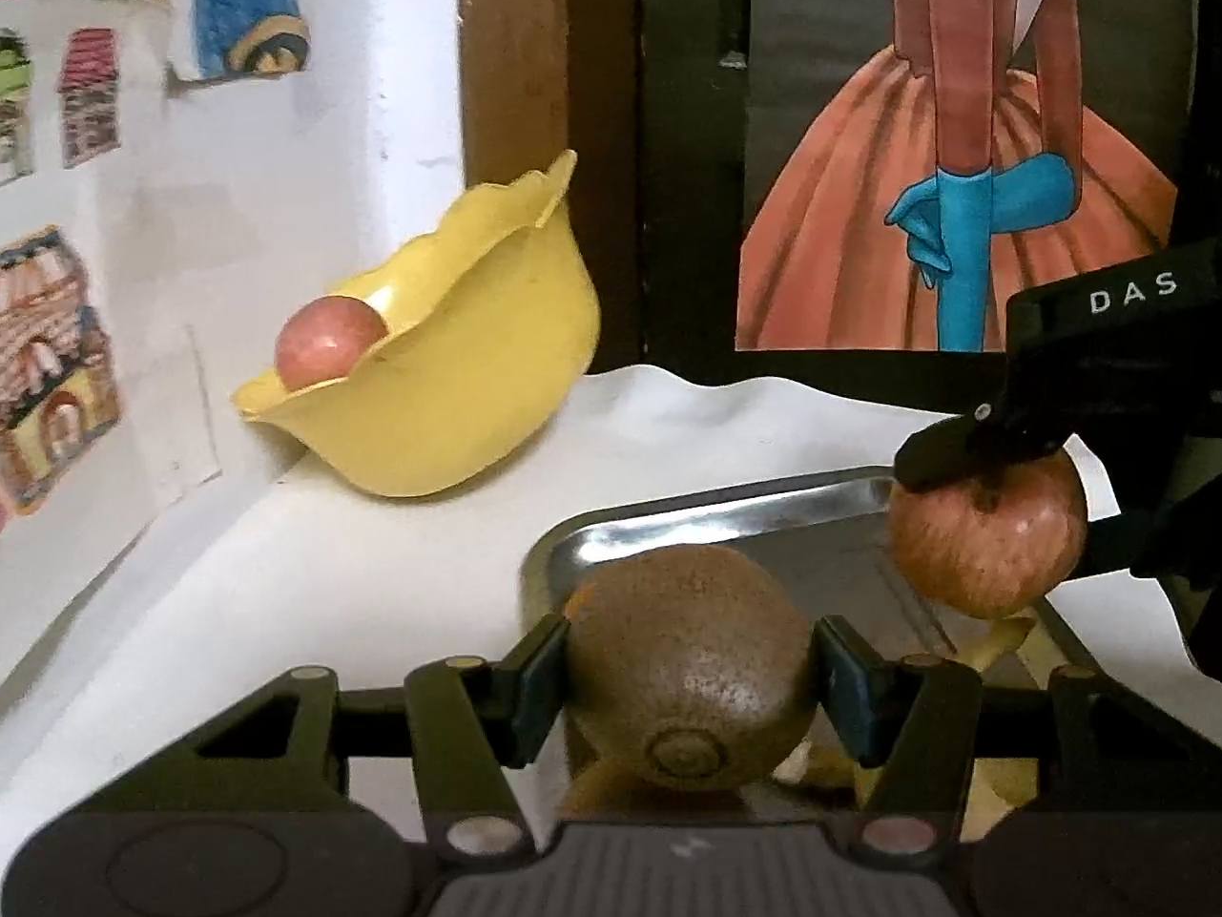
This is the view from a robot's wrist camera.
Q: Determine whether the brown kiwi is wider than 8 centimeters.
A: No.
Q: Of the yellow wavy-rimmed bowl and the brown kiwi, which lies nearer to the camera?
A: The brown kiwi.
Q: The brown kiwi at (687, 680) to the yellow wavy-rimmed bowl at (448, 389), how far in cm?
A: Approximately 21.0 centimeters.
